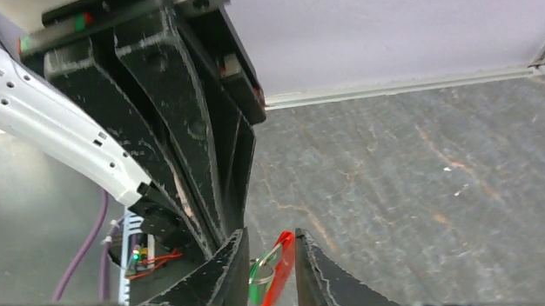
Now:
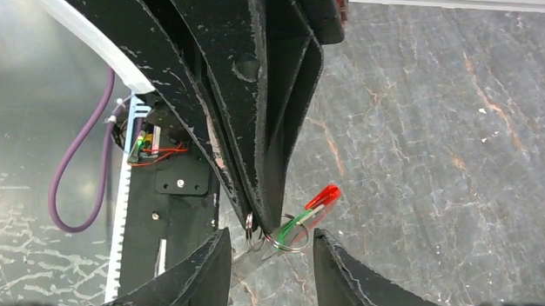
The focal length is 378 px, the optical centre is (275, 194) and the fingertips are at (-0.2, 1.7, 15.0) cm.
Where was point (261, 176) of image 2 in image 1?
[222, 216]
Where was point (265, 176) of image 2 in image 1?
[226, 217]
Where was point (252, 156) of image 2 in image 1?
[211, 199]
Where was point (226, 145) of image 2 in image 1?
[191, 194]
